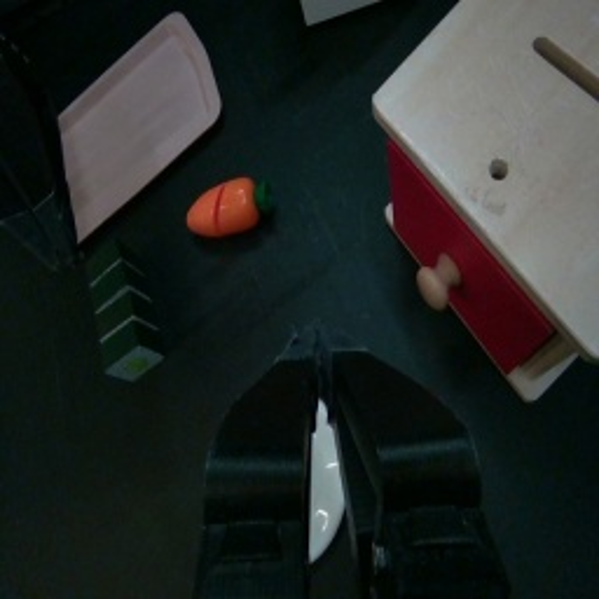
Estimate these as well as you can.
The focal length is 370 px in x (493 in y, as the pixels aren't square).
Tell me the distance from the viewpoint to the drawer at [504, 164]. 183 mm
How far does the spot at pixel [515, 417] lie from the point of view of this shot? 251 mm
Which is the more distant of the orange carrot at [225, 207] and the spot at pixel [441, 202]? The orange carrot at [225, 207]
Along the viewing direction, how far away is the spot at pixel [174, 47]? 451 mm
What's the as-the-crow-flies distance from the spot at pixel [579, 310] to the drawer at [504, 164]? 63 mm
